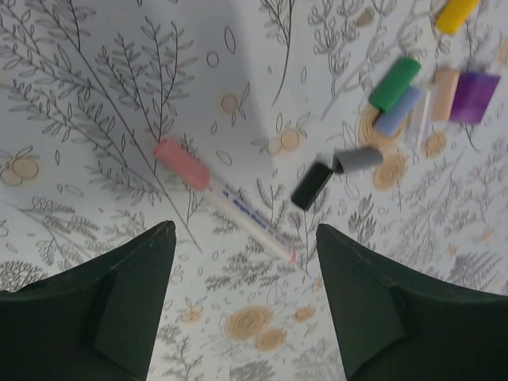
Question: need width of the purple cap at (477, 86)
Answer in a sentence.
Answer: In reality, the purple cap at (477, 86) is 2.1 centimetres wide.

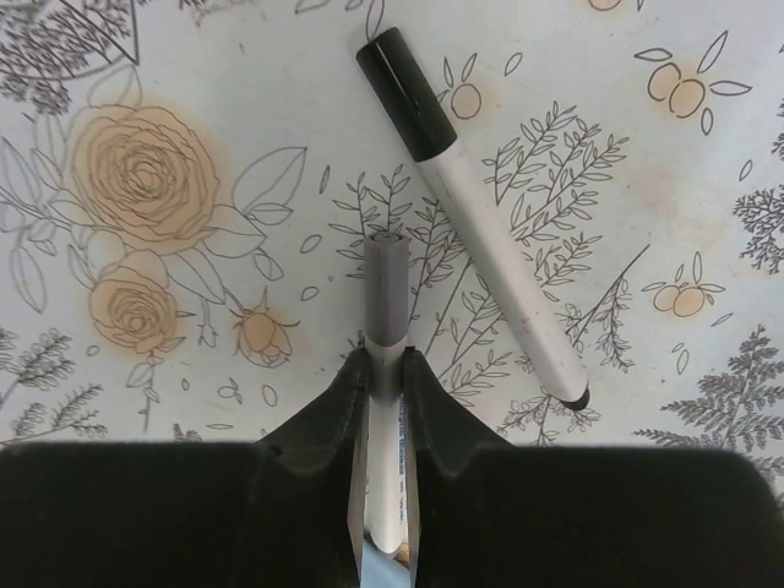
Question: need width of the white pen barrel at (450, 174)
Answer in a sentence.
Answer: In reality, the white pen barrel at (450, 174) is 1.3 centimetres wide.

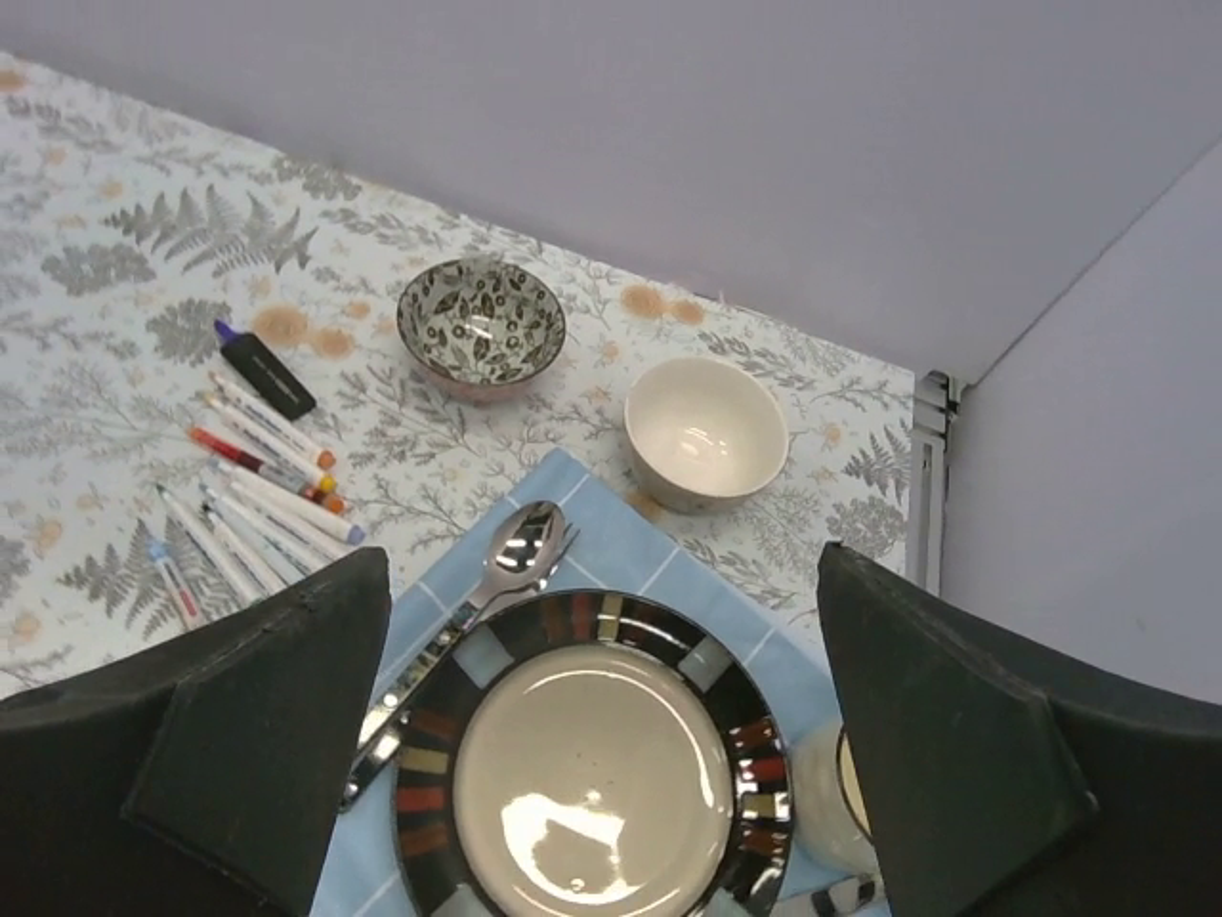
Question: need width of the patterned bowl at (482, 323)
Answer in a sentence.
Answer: In reality, the patterned bowl at (482, 323) is 10.8 centimetres wide.

